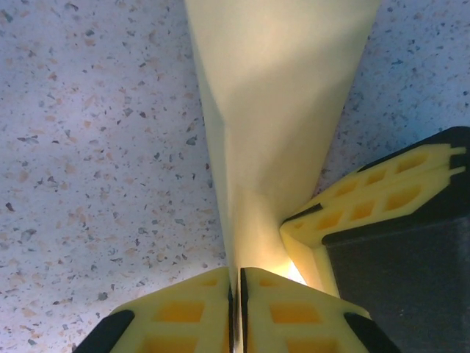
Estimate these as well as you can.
Relative to the end effector, the paper at pixel column 276, row 60 falls on the right.
Moving straight along its axis, the tool tip reaches the level of the paper at pixel column 276, row 60 after 5.7cm.
According to the wrist camera, the paper at pixel column 276, row 60 sits relative to the claw's center line at 6.2cm up.
